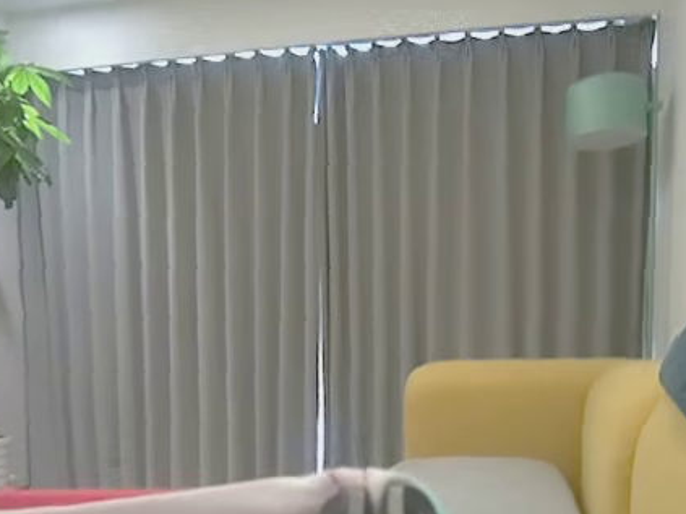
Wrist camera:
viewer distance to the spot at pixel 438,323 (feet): 12.0
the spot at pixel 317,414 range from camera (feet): 12.1
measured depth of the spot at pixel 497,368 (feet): 8.9
